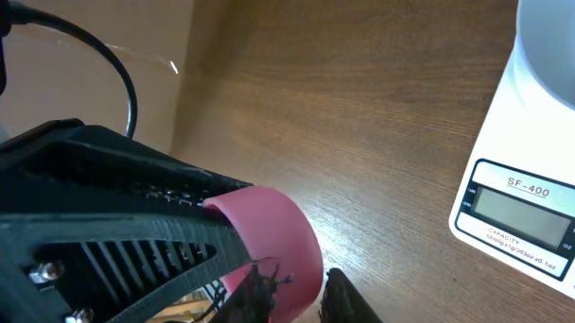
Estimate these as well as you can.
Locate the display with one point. [525, 212]
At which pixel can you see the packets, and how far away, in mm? no packets in view
